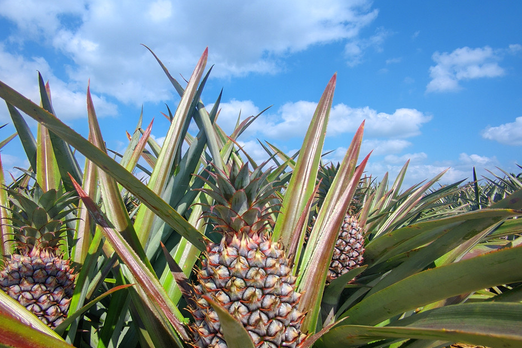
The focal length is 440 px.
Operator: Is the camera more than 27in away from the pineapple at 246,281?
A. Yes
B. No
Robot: B.
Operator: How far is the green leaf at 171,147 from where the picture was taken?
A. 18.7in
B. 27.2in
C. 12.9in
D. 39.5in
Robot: B.
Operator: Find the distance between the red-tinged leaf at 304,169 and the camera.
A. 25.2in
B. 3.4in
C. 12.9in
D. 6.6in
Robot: A.
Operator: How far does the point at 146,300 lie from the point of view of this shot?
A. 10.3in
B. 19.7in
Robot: B.
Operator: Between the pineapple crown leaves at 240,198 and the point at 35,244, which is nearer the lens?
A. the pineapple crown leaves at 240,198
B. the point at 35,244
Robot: A.
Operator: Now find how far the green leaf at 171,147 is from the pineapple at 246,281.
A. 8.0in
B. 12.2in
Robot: B.
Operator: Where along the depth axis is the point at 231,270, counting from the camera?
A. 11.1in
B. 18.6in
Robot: B.
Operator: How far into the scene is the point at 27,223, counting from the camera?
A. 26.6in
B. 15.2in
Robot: A.
